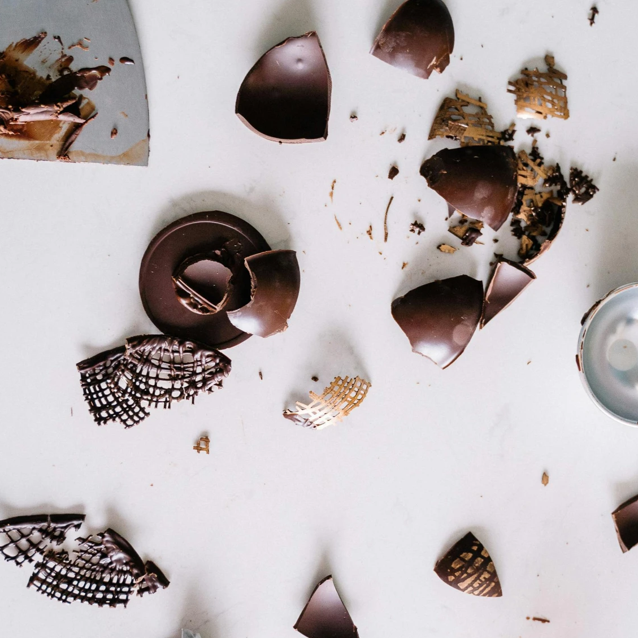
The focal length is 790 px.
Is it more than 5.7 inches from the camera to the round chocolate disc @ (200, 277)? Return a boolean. True
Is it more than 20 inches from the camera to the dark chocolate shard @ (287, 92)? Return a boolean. False
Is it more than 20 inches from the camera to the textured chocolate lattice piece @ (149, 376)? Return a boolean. False
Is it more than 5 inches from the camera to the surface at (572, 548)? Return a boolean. True
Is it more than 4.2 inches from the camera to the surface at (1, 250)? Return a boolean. True
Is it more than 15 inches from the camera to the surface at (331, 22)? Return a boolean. False
